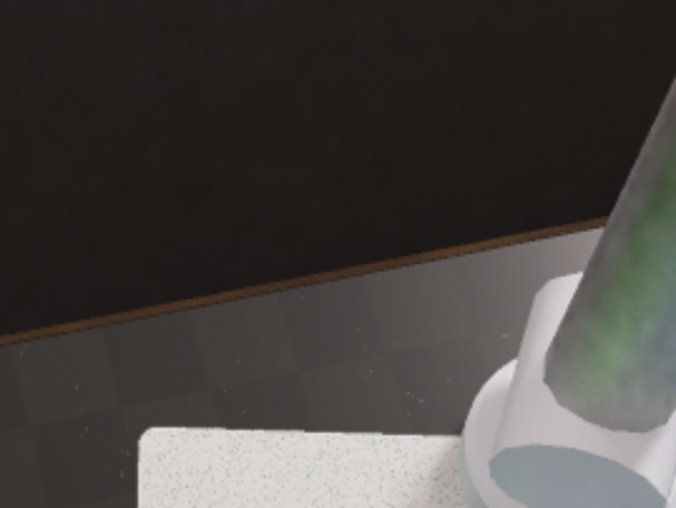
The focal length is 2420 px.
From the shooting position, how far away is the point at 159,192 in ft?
5.97

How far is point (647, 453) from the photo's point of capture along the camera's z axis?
1160 mm

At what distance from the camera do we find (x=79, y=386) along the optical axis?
128.5 cm

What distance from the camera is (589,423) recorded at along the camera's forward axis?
1156 mm

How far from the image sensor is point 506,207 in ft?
6.58

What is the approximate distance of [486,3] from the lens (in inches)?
67.06
